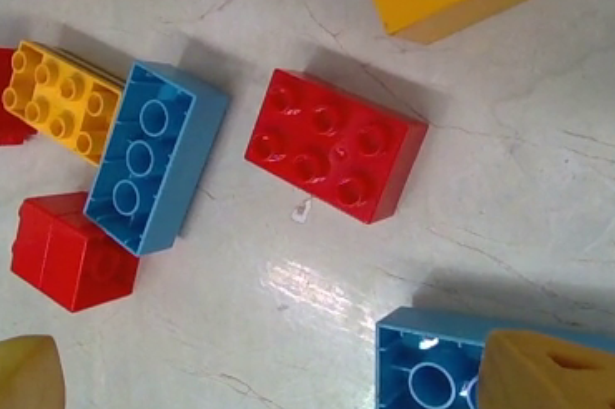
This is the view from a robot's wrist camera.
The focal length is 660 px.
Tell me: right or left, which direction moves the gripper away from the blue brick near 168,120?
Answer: right
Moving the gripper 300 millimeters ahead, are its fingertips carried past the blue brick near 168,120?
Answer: Yep.
